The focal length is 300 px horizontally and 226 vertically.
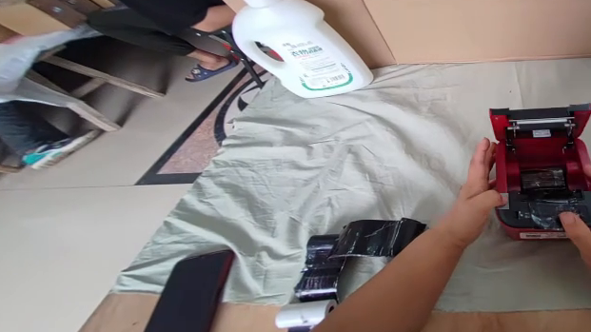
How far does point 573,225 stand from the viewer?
0.224 metres

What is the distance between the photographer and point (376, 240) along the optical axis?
0.416 metres

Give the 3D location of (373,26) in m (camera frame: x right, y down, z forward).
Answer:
(0.121, -0.369, 0.594)

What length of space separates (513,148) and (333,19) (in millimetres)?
483

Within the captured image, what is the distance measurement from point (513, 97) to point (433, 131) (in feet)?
0.583

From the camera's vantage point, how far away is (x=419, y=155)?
0.493 metres

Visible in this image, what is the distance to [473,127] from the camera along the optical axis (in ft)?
1.522

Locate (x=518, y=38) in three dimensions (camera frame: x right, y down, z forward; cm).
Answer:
(39.2, -33.2, 45.5)

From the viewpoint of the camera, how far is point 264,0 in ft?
1.708

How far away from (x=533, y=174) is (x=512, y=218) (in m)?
0.099

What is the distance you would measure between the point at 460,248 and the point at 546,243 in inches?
5.13

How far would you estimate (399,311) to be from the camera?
0.326 meters

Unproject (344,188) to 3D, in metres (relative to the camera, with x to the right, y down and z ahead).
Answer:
(0.069, 0.052, 0.548)

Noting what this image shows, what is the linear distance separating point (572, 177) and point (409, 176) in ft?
0.833

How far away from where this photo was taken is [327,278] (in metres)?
0.455

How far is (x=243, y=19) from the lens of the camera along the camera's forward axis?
0.579m

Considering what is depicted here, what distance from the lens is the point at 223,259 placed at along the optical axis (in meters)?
0.593
